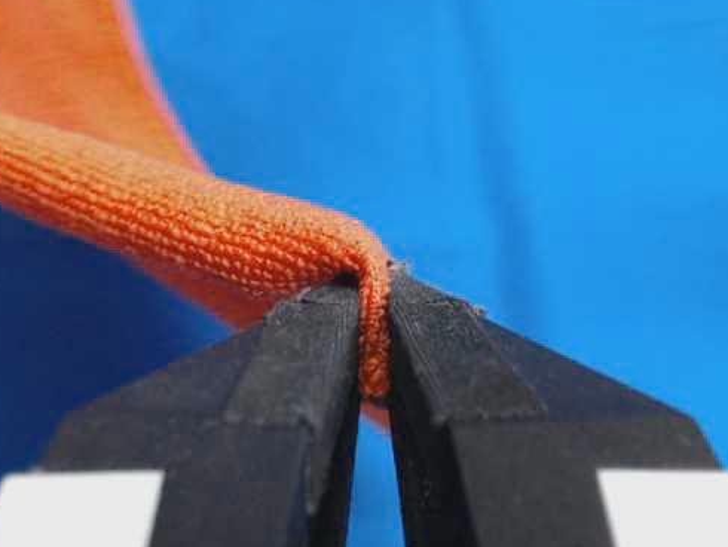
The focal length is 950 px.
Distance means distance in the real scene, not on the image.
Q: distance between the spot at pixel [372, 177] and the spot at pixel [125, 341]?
Measured point to point, the spot at pixel [372, 177] and the spot at pixel [125, 341] are 11.1 cm apart.
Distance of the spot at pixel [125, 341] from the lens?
The camera is separated from the spot at pixel [125, 341] by 32.7 cm.
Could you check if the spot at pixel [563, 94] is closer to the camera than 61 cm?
Yes
